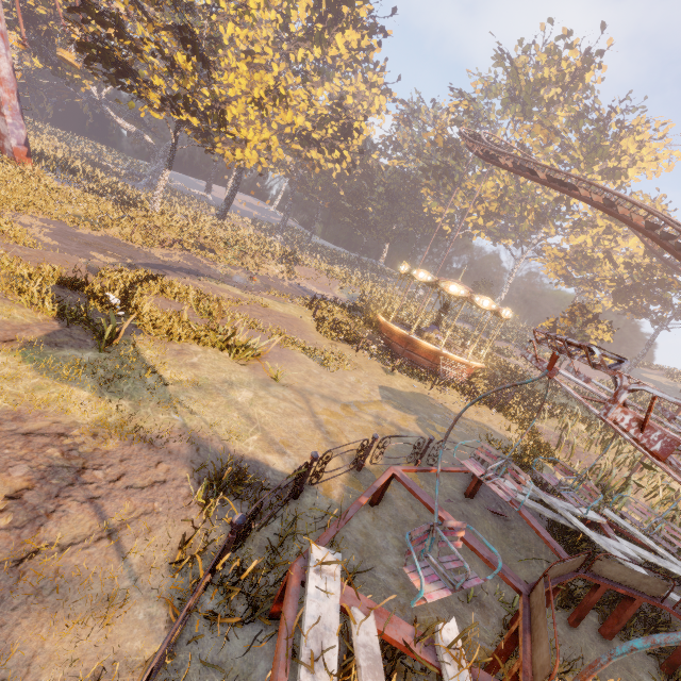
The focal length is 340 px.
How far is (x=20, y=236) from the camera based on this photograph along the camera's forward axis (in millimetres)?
13672

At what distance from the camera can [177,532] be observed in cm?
425

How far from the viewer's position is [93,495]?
4.29m

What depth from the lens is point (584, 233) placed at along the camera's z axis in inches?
1889

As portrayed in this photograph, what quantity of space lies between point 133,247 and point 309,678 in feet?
74.0

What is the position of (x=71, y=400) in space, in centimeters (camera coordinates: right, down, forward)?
(-454, 102, 576)

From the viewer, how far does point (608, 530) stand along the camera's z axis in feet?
26.0

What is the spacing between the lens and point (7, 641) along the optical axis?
2.79 meters

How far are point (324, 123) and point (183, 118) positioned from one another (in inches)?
807

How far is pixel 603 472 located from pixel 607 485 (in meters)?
1.09

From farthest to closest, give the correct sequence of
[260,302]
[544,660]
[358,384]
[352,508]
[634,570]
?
[260,302] > [358,384] > [634,570] > [352,508] > [544,660]

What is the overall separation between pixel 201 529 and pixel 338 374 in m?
8.56

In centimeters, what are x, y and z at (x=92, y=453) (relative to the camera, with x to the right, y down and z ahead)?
(-357, 163, 489)

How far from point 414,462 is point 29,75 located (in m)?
90.9

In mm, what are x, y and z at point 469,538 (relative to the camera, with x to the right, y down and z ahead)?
(2073, 3183, 5461)

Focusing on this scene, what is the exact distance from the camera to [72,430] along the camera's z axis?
17.0 ft

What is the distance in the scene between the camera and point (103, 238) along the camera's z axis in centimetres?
1895

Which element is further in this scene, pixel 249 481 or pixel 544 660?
pixel 249 481

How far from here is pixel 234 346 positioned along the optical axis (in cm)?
1002

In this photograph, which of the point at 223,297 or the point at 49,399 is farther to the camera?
the point at 223,297

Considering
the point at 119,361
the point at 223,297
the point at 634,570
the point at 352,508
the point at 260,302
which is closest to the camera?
the point at 352,508

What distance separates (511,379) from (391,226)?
39.8 metres

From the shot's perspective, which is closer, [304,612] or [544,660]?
[304,612]
